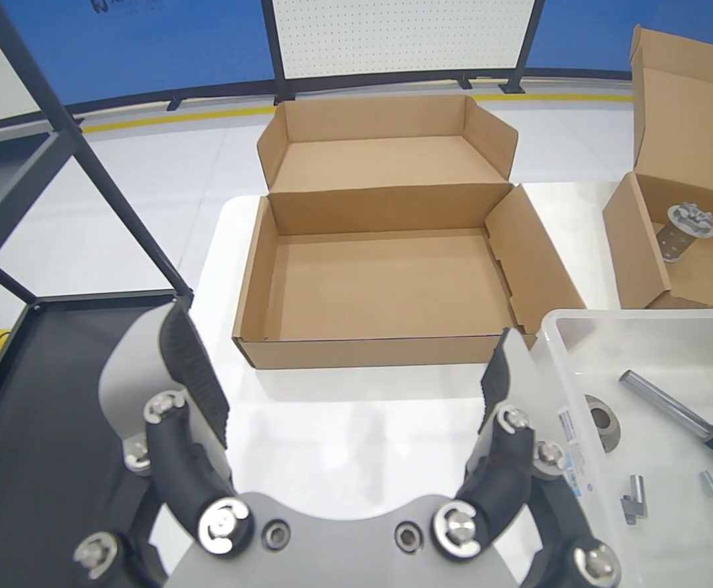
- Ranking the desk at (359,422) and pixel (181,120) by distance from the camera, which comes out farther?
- Pixel (181,120)
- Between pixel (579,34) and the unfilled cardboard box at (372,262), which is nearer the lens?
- The unfilled cardboard box at (372,262)
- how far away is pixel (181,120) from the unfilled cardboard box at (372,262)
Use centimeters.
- Around 156 centimeters
